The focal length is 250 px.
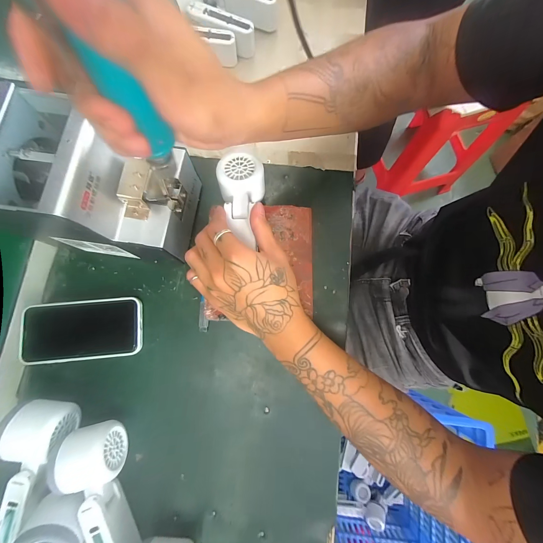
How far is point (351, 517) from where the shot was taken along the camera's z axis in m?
0.86

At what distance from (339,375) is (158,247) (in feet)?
0.75

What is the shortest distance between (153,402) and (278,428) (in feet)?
0.54

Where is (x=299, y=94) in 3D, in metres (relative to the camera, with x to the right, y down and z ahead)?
(0.024, -0.153, 0.217)

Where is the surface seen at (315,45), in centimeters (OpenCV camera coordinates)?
(7.2, -37.1, 41.4)

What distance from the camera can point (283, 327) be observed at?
9.85 inches

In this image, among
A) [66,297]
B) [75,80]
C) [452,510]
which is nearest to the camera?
[75,80]

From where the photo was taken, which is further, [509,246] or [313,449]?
[313,449]

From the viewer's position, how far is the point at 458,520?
21.9 centimetres

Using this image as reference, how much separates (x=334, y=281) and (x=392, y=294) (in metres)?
0.17

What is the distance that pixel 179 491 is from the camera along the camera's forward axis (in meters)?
0.30

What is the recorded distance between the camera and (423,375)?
445 millimetres

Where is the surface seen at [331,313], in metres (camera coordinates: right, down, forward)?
(0.081, 0.057, 0.341)

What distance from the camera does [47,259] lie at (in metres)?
0.35

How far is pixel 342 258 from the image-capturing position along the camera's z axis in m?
0.35

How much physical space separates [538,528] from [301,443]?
0.668ft

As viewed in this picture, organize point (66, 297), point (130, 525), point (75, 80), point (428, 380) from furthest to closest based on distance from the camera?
point (428, 380)
point (66, 297)
point (130, 525)
point (75, 80)

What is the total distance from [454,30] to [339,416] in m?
0.38

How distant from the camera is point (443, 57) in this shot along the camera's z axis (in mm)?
244

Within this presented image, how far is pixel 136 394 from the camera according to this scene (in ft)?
1.06

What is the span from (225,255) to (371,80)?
0.735 feet

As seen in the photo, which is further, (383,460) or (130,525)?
(130,525)

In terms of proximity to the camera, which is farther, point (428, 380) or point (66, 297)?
point (428, 380)
